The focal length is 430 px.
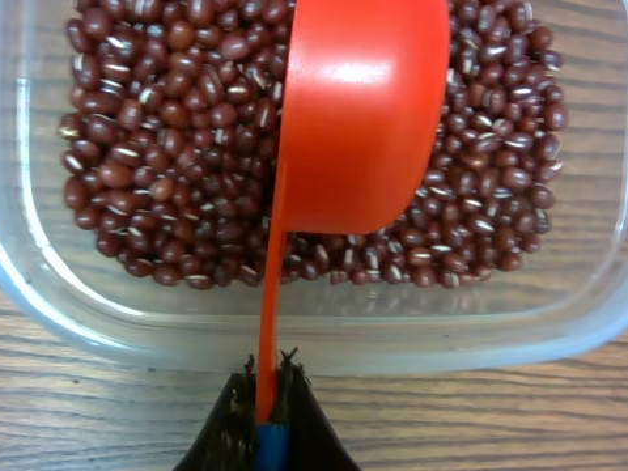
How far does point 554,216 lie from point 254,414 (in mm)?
163

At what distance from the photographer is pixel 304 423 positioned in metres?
0.067

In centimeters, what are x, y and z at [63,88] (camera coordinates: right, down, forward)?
(-8.5, -5.0, 13.7)

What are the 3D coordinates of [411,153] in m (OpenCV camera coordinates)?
(0.020, -0.017, 0.090)

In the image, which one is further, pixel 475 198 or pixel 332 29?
pixel 475 198

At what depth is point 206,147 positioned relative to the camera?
10.8 centimetres

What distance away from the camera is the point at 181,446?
15.3 centimetres

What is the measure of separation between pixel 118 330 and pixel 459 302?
0.426 ft

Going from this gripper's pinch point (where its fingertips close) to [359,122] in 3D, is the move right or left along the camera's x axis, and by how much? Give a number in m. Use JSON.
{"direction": "right", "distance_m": 0.017}

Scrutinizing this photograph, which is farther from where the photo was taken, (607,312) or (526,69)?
(526,69)

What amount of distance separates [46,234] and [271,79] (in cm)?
9.4

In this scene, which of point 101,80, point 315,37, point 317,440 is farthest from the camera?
point 101,80

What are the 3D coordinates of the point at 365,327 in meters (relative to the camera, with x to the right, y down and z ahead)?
(0.019, 0.034, 0.158)

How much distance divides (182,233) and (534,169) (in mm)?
104

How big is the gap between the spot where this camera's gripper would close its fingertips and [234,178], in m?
0.054

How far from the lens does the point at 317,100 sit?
0.084 m

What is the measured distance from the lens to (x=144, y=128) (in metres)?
0.106

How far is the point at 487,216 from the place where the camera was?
130mm

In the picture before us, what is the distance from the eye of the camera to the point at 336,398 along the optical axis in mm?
166

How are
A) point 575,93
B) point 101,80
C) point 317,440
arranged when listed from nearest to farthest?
point 317,440 < point 101,80 < point 575,93

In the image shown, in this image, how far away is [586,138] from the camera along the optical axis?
0.187 meters

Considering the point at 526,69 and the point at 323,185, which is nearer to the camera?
the point at 323,185

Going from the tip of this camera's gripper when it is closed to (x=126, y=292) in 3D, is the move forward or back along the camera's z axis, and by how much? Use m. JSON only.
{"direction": "forward", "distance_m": 0.049}

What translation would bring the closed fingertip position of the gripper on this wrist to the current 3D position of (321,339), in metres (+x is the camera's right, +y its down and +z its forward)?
(0.011, 0.003, 0.059)

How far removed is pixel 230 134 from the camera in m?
0.109

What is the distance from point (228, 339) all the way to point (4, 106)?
100mm

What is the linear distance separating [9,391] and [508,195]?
0.177 m
